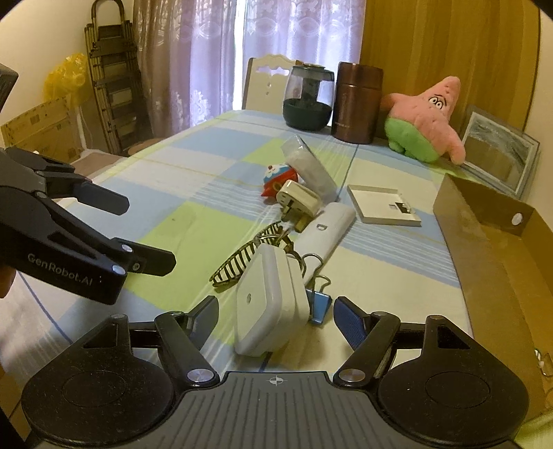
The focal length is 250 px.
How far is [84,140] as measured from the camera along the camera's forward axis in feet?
4.499

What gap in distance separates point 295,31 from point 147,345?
1596 mm

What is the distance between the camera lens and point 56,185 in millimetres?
133

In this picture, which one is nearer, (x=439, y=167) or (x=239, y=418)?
(x=239, y=418)

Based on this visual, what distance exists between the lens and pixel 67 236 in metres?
0.088

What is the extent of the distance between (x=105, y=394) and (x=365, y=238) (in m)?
0.279

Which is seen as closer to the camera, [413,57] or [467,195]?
[467,195]

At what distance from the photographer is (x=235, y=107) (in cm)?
151.3

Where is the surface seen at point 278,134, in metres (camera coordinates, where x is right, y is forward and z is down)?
(0.006, 0.544, -0.234)

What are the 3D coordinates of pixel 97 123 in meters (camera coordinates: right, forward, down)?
(-1.324, 1.436, -0.855)

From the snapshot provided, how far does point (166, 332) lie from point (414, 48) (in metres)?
0.716

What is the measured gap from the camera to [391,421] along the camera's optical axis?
4.0 centimetres

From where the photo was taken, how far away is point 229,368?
159 millimetres

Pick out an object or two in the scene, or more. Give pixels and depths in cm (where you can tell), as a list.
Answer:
- blue binder clip [320,309]: 18.8 cm
- open cardboard box [491,242]
- white square night-light [271,304]: 13.7 cm

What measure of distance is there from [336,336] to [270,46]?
1.608 m

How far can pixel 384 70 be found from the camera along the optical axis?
1.645ft

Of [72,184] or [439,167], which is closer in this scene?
[72,184]

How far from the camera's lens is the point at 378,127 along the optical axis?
57.1 centimetres
